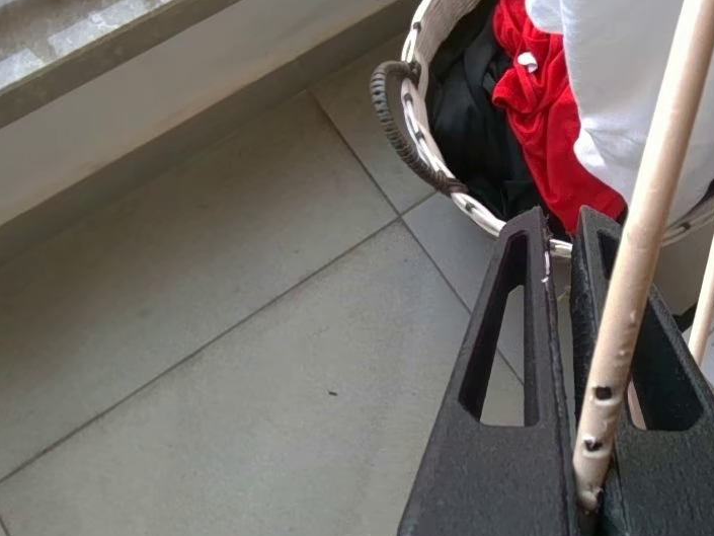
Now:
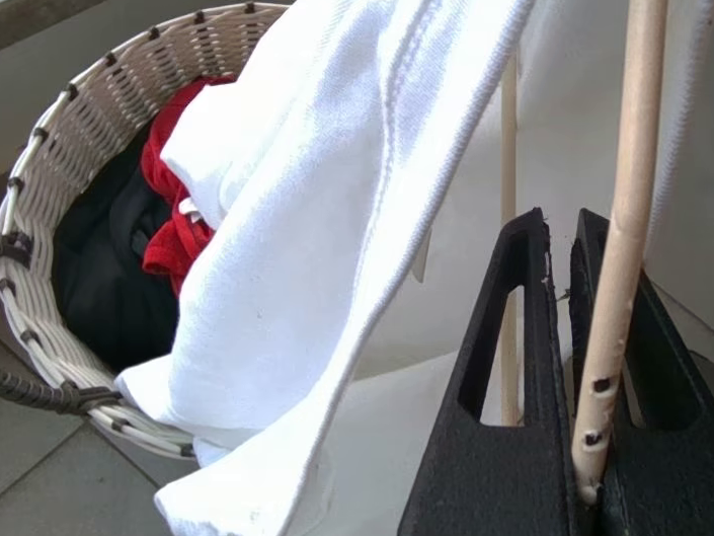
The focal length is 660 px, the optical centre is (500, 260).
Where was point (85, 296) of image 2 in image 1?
[447, 116]
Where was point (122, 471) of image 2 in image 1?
[419, 258]
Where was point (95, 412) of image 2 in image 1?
[455, 195]
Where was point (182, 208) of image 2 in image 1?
[521, 60]
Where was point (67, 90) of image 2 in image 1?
out of view
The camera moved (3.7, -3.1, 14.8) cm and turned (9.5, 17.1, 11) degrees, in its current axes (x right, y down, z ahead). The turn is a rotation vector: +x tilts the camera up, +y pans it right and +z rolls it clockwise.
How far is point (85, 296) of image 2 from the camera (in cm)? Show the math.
Match in image 1: (447, 116)
Lens distortion: small
With the camera's turn undone = (447, 116) rotated by (-9.5, -17.1, -11) degrees = (224, 254)
Shift in x = 224 - 85 = 139 px
Pixels from centre = 224 - 500 = -276 px
Depth = (focal length · move right - pixels from centre · move ahead) / shift = (660 · 3.7 - (-276) · 14.8) / 139 = (2442 - (-4084.8)) / 139 = 6526.8 / 139 = 47.0 cm
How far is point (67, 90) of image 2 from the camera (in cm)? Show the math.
Match in image 1: out of view, so can't triangulate
Depth ≈ 47.5 cm
